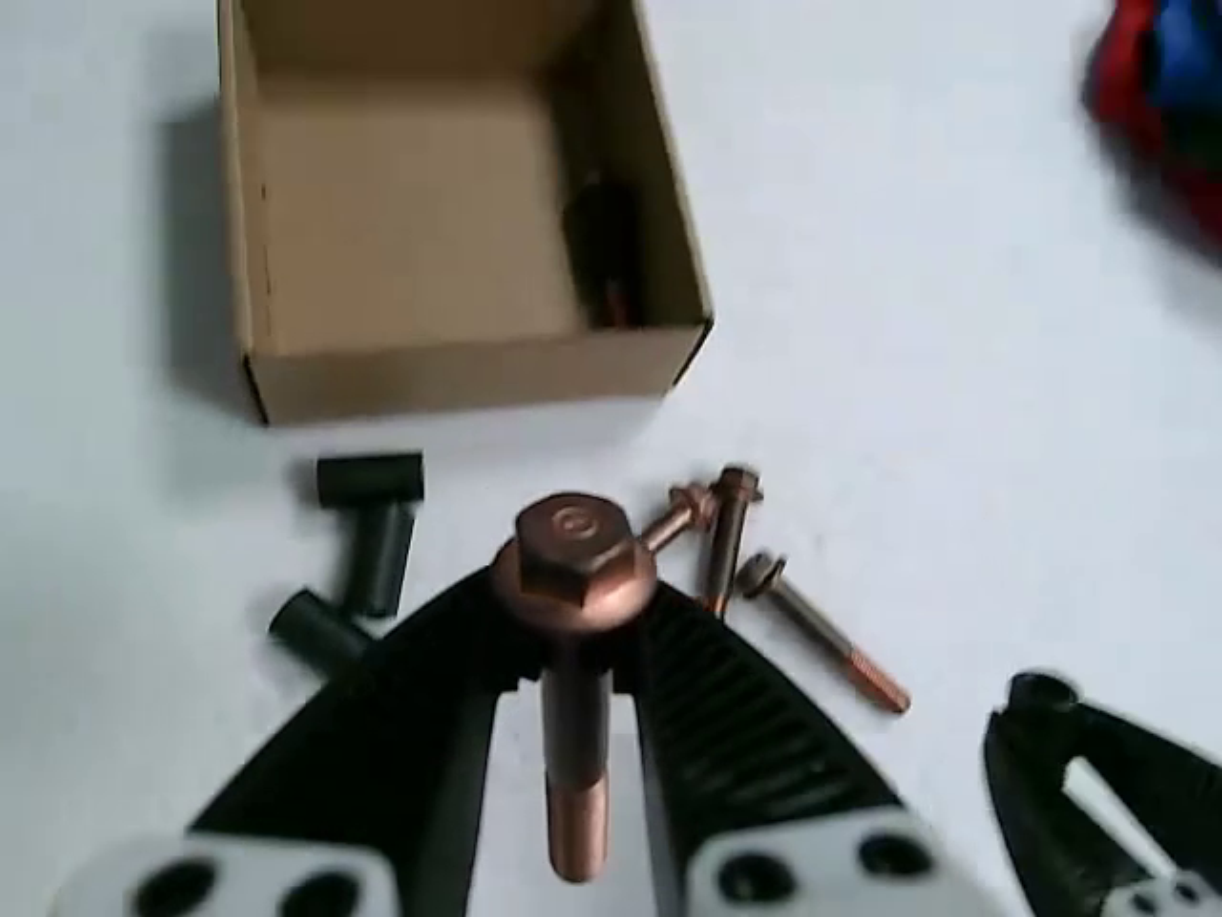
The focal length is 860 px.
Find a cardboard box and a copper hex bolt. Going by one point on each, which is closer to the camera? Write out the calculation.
Cardboard box: pixel (413, 142), depth ≈ 35.6 cm
Copper hex bolt: pixel (736, 488), depth ≈ 31.4 cm
Compare the depths: 31.4 < 35.6
Closer: copper hex bolt
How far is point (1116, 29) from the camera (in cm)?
46.7
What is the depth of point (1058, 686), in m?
0.240
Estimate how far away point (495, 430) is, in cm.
31.8
